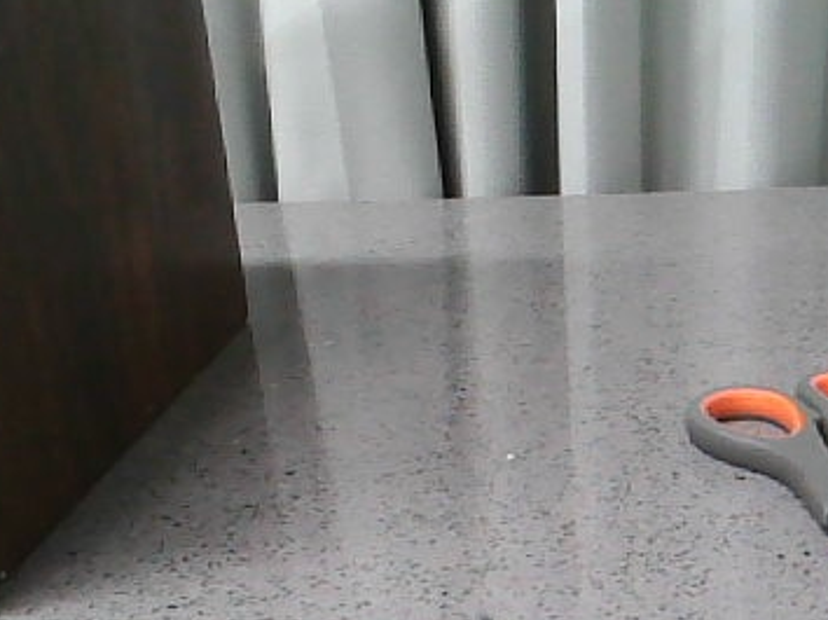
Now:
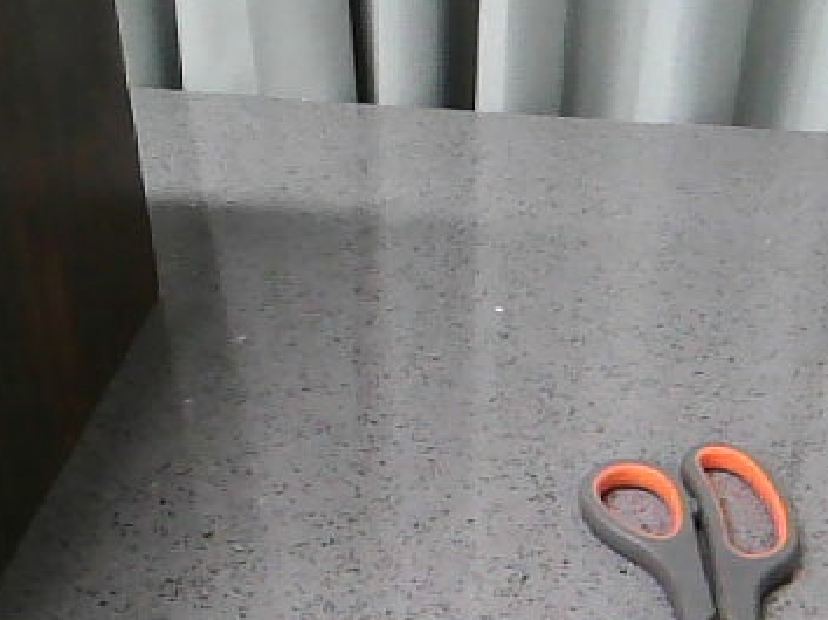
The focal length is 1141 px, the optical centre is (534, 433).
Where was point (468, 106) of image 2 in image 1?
[553, 192]
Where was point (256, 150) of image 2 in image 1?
[346, 231]
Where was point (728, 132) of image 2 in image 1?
[815, 190]
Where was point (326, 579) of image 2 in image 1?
[414, 497]
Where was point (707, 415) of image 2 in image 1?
[819, 366]
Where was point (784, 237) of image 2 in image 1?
out of view
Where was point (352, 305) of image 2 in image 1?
[439, 316]
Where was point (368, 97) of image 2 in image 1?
[455, 195]
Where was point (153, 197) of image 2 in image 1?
[247, 263]
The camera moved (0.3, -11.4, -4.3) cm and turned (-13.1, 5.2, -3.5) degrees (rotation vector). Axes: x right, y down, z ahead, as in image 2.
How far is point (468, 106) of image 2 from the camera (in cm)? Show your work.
Same point in image 1: (553, 192)
Lens distortion: small
Corrected for the turn = (553, 192) rotated by (13.1, -5.2, 3.5) degrees = (471, -102)
Shift in y = -102 - 106 = -208 px
Pixels from centre = -102 - 433 = -535 px
Depth = (focal length * move down - pixels from centre * move ahead) / shift = (1141 * (-11.4) - (-535) * (-4.3)) / (-208) = (-13007.4 - 2300.5) / (-208) = -15307.9 / (-208) = 73.6 cm
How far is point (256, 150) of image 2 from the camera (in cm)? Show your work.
Same point in image 1: (346, 231)
Lens distortion: small
Corrected for the turn = (346, 231) rotated by (13.1, -5.2, 3.5) degrees = (242, -78)
Shift in y = -78 - 150 = -228 px
Pixels from centre = -78 - 433 = -511 px
Depth = (focal length * move down - pixels from centre * move ahead) / shift = (1141 * (-11.4) - (-511) * (-4.3)) / (-228) = (-13007.4 - 2197.3) / (-228) = -15204.7 / (-228) = 66.7 cm
